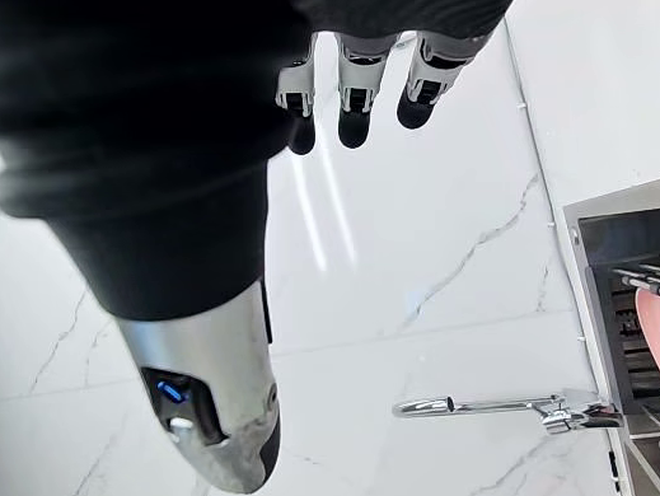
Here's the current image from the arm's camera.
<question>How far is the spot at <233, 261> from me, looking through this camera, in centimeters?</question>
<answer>6.1</answer>
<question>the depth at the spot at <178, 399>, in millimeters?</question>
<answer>69</answer>
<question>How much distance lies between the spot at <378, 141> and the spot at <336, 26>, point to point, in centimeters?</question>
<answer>72.0</answer>
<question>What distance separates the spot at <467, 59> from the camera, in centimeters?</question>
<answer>11.6</answer>
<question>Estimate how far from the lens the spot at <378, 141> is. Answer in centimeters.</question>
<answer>77.5</answer>
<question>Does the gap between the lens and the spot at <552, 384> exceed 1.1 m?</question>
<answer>no</answer>
